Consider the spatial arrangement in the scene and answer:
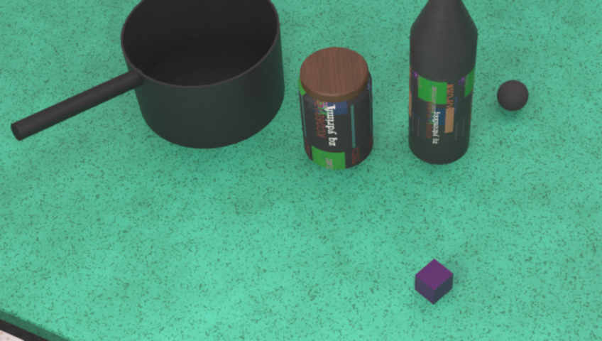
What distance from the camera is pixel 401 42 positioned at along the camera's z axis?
1.473 meters

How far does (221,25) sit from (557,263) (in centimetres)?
55.6

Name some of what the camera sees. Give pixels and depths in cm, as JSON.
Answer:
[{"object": "block", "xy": [434, 281], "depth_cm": 119.0}, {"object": "jar", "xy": [336, 108], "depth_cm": 124.7}]

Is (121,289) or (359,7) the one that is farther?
(359,7)

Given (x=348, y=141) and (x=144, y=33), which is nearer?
(x=348, y=141)

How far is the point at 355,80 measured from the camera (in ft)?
4.087

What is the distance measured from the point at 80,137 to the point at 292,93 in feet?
0.927

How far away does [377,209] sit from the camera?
1.296 metres

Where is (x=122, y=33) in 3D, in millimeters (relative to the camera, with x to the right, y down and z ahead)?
(-223, -171, 1353)

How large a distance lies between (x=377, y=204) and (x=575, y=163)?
0.249 m

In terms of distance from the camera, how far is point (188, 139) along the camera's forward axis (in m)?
1.365

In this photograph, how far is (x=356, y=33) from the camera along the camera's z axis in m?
1.492

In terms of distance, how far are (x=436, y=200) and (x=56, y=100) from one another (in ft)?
1.733

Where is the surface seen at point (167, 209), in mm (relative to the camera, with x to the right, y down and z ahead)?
(-162, 48, 1317)

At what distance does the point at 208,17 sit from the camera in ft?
4.790

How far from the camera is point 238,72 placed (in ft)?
4.765

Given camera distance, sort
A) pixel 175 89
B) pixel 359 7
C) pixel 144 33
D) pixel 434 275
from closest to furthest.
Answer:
pixel 434 275
pixel 175 89
pixel 144 33
pixel 359 7

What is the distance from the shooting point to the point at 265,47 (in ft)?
4.779
